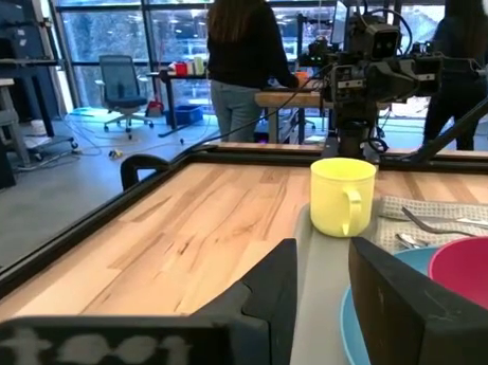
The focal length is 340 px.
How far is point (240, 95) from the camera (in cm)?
195.0
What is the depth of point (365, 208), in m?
0.443
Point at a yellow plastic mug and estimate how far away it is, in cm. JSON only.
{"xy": [330, 189], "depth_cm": 42.7}
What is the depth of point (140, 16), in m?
4.524
